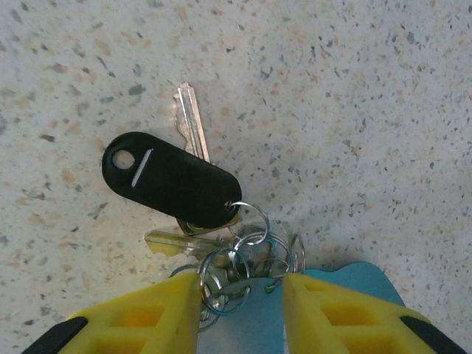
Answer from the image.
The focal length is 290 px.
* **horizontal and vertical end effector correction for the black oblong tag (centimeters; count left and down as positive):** [2.3, -3.0]
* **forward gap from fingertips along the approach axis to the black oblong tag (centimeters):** 1.7
